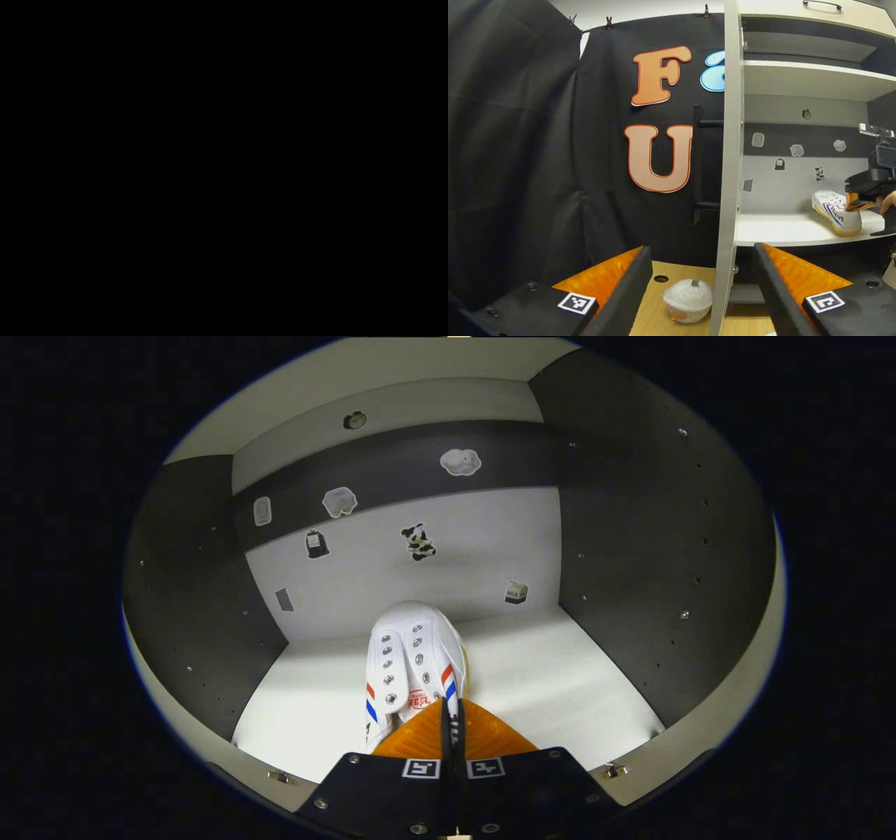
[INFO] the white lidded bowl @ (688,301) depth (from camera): 48 centimeters
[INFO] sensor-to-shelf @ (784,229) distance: 48 centimeters
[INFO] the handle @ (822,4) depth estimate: 34 centimeters
